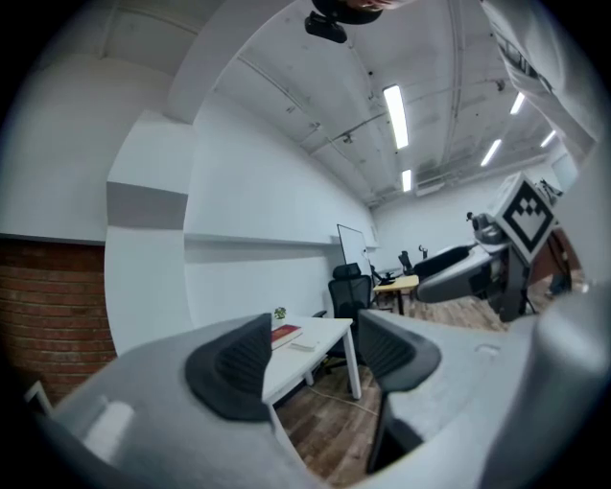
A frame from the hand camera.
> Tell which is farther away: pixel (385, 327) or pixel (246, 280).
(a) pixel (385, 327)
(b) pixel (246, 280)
b
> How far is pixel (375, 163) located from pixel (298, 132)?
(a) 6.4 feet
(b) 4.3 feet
a
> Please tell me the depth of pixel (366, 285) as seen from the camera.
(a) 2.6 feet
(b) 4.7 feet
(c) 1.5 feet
b
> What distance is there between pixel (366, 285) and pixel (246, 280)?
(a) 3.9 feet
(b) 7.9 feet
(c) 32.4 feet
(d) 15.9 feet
a
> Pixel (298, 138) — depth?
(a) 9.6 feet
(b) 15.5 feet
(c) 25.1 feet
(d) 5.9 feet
d
